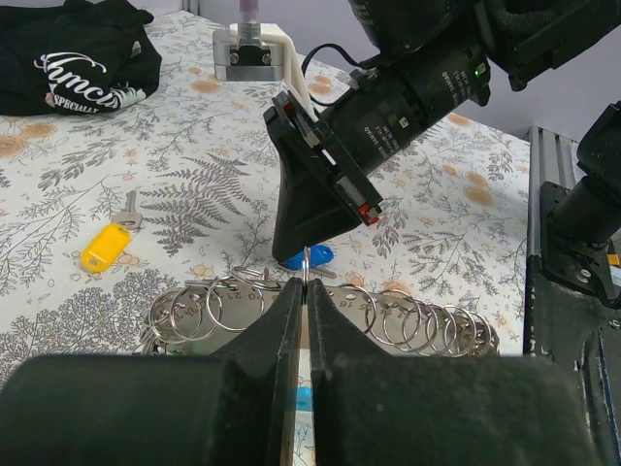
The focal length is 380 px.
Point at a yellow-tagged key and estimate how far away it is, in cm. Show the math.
Position in the image: (111, 242)
Endpoints: (87, 268), (124, 227)
Size in pixels = sqrt((124 - 87)^2 + (268 - 227)^2) = 55 px
Physical size ≈ 4.5 cm
Distance from the camera = focal length * physical size / size in pixels = 380 * 4.5 / 55 = 31.1 cm
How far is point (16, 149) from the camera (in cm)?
36.9
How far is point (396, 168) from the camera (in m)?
0.48
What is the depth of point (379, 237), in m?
0.38
